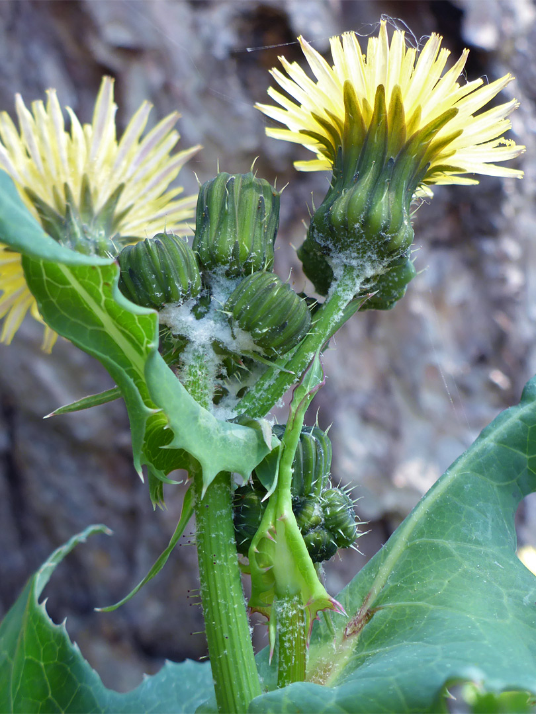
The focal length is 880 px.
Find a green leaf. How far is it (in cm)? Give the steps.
Location: (163, 555)
Edges: (108, 612), (193, 489)
Size in the image = √((193 - 108)² + (612 - 489)²) = 150 px
Actual size ≈ 1.3 cm
Depth = focal length × actual size / size in the image = 880 × 1.3 / 150 = 7.6 cm
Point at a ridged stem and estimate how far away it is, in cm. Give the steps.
Location: (222, 573)
Edges: (196, 354), (235, 711)
Size in the image = √((235 - 196)² + (711 - 354)²) = 359 px
Actual size ≈ 3.1 cm
Depth = focal length × actual size / size in the image = 880 × 3.1 / 359 = 7.6 cm
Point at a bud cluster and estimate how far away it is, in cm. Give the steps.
Location: (221, 285)
Edges: (210, 180), (231, 397)
Size in the image = √((231 - 210)² + (397 - 180)²) = 218 px
Actual size ≈ 2.0 cm
Depth = focal length × actual size / size in the image = 880 × 2.0 / 218 = 8.1 cm
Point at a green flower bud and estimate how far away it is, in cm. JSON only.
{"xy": [237, 224], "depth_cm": 8.1}
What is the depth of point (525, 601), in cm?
8.2
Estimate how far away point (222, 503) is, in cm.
7.7
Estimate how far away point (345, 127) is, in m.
0.087
